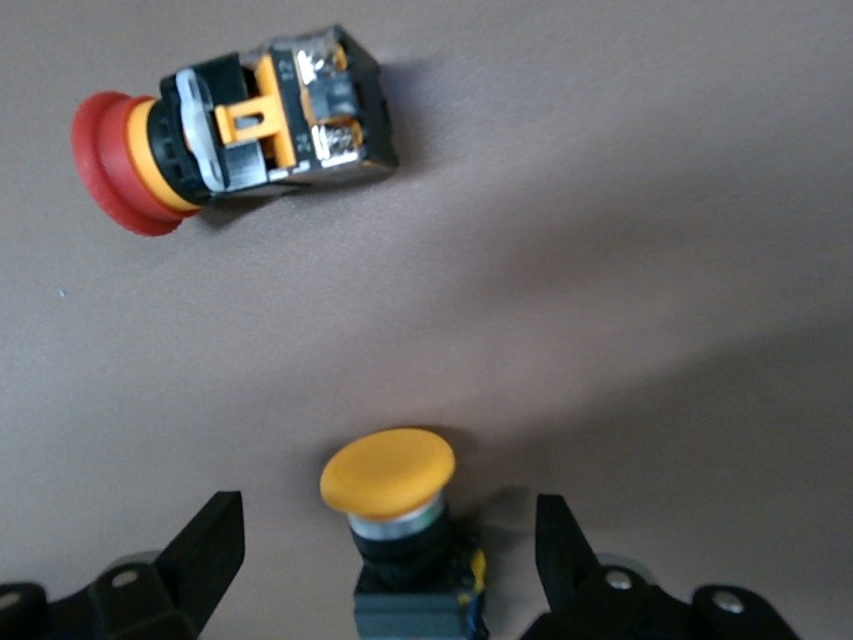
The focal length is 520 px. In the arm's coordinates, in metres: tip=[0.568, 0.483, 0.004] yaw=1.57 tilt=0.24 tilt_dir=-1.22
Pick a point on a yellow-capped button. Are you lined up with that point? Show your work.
Yellow-capped button: at (388, 478)
Where the gripper would land: (395, 509)
Error right in the picture ≈ 0.004 m
Error up in the picture ≈ 0.022 m
Picture right, in the arm's axes = (cos(yaw), sin(yaw)) = (cos(1.57), sin(1.57)) = (0.001, 1.000)
Picture up, in the arm's axes = (-sin(yaw), cos(yaw)) = (-1.000, 0.001)
Move = error right × picture right + error up × picture up = 0.004 × (0.001, 1.000) + 0.022 × (-1.000, 0.001) = (-0.022, 0.004) m
New position = tip + move = (0.568, 0.483) + (-0.022, 0.004) = (0.546, 0.487) m
Length of the move = √((-0.022)² + 0.004²) = 0.022 m
Lined up (within 0.02 m)? 0.022 ≥ 0.02, so no
